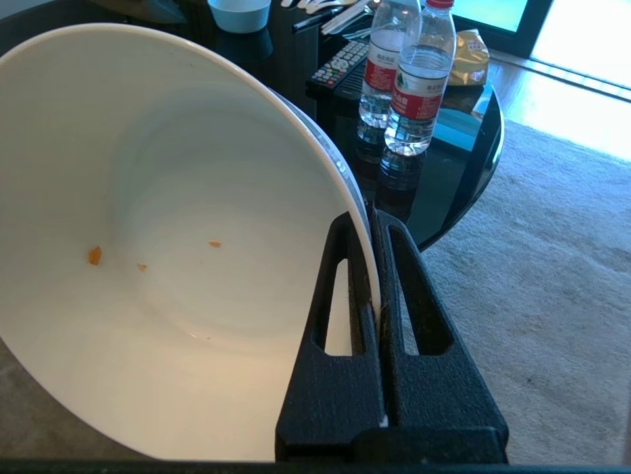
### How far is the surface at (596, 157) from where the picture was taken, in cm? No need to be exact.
130 centimetres from the camera.

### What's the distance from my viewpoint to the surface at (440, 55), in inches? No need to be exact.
I'd say 19 inches.

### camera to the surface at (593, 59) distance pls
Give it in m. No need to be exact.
It's roughly 1.71 metres from the lens.

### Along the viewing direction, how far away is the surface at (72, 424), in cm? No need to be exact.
Looks like 77 centimetres.

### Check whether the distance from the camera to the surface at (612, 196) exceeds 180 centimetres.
No

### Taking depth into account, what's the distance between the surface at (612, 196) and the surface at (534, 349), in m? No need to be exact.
Somewhere around 0.62 metres.

